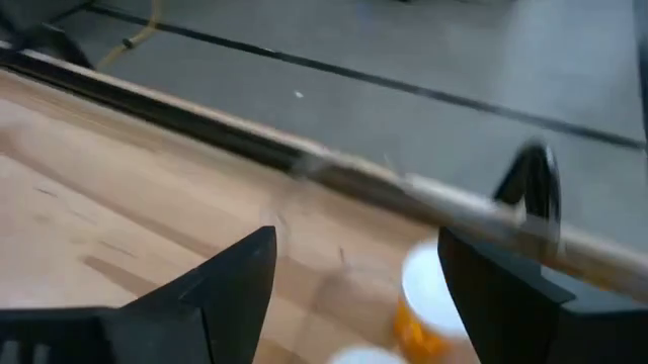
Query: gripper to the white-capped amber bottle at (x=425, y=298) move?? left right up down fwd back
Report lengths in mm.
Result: 38 right, 59 down, 40 forward
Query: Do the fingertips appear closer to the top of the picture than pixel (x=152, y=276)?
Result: yes
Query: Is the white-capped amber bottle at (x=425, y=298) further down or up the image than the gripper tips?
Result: down
